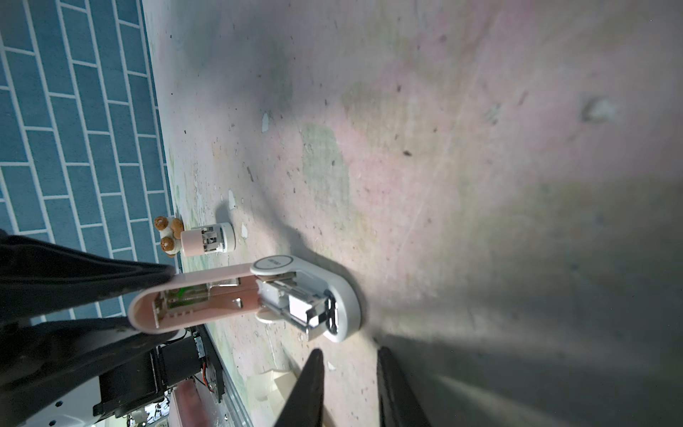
Is the spot at (91, 66) or is the spot at (247, 249) the farther one from the camera? Reply in plain English.
The spot at (91, 66), by depth.
Is the spot at (111, 228) or is the spot at (438, 40) the farther one from the camera? Reply in plain English.
The spot at (111, 228), by depth.
Is the spot at (67, 135) or is the spot at (112, 404) the farther one from the camera? Reply in plain English.
The spot at (67, 135), by depth.
Is the spot at (347, 239) less than 0.058 metres out from the lens?
No
How far is the spot at (347, 239) to the spot at (67, 135)? Round it. Reply in plain English.
0.72 metres or so.
Straight-line distance, the spot at (438, 40) to the spot at (247, 249)? Round it. Reply in plain English.
~0.19 metres
